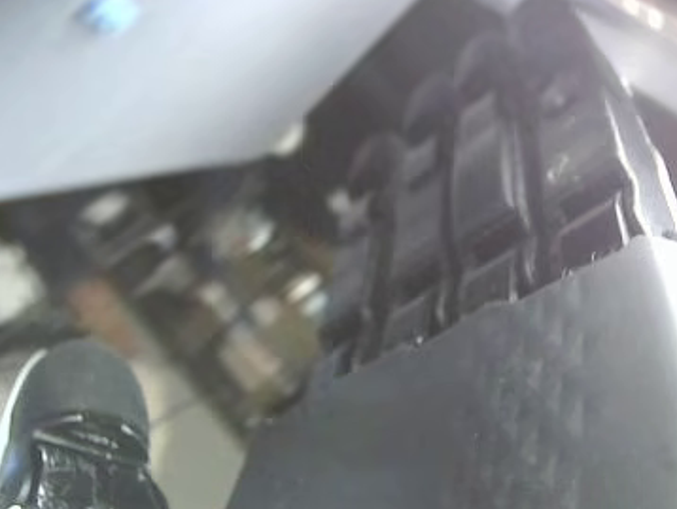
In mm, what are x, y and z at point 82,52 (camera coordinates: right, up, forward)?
(-161, 128, 398)

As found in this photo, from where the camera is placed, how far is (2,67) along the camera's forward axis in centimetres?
36.2

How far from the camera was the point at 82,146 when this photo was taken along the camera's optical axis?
497 mm

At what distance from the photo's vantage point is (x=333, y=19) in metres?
0.622

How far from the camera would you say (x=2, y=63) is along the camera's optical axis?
0.359 meters

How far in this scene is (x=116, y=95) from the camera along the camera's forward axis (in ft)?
1.546

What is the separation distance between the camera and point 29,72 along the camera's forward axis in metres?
0.382

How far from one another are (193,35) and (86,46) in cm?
9.4

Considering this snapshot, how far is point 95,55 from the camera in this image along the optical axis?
0.412 metres

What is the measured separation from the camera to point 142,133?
55.3 centimetres

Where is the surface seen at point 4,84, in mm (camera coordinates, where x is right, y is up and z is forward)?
(-196, 101, 376)

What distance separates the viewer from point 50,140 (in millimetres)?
462

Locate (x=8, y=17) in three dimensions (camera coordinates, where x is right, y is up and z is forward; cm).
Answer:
(-17.3, 12.5, 33.4)
